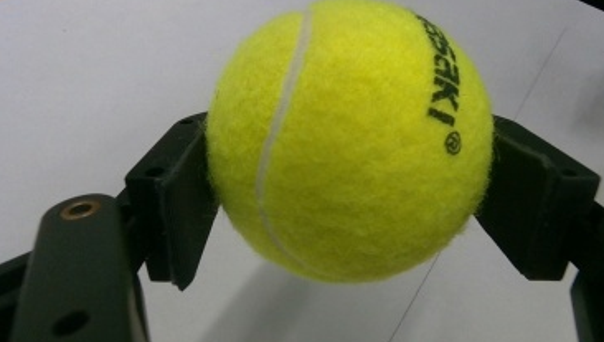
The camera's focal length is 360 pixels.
<question>What depth does the camera see the spot at (x=185, y=260) at? Answer in a sentence.</question>
<answer>The spot at (x=185, y=260) has a depth from the camera of 8.2 cm.</answer>
<question>How far away from the viewer does the ball near (x=350, y=137) sit? Answer in a sentence.</question>
<answer>Looking through the camera, the ball near (x=350, y=137) is about 6.5 cm away.</answer>
<question>From this vantage point, how far off is the spot at (x=268, y=337)? Answer in a sentence.</question>
<answer>From the lens, the spot at (x=268, y=337) is about 14.3 cm away.</answer>
<question>delta depth the spot at (x=492, y=91) vs the spot at (x=289, y=162)? Answer in a sentence.</question>
<answer>From the camera, the spot at (x=492, y=91) is more distant than the spot at (x=289, y=162) by 17.6 cm.</answer>
